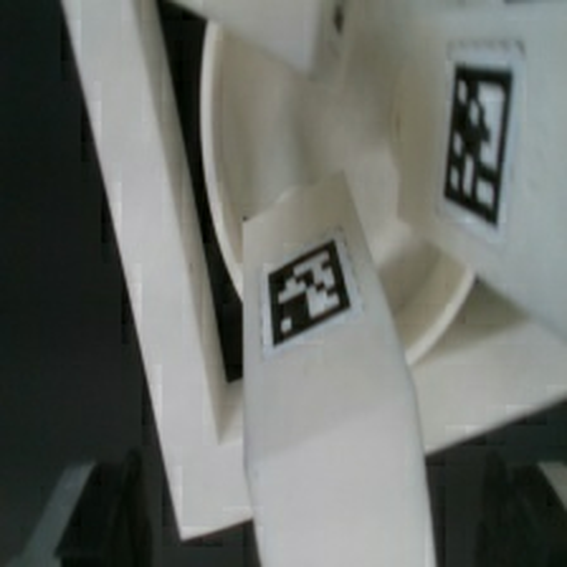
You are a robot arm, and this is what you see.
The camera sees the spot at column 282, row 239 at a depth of 121 mm.
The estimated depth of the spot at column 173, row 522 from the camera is 183 mm.
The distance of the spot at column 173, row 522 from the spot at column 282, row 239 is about 106 mm.
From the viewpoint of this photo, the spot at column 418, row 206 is 122 mm away.
